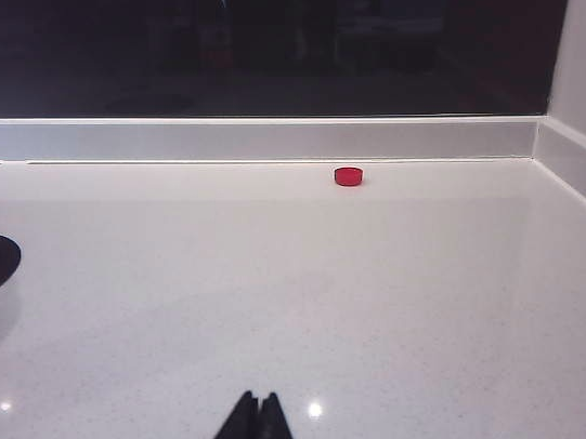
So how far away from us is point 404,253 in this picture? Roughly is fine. 16 inches
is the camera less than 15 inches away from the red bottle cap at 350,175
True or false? false
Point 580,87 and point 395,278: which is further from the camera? point 580,87
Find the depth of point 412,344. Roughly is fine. 12 inches
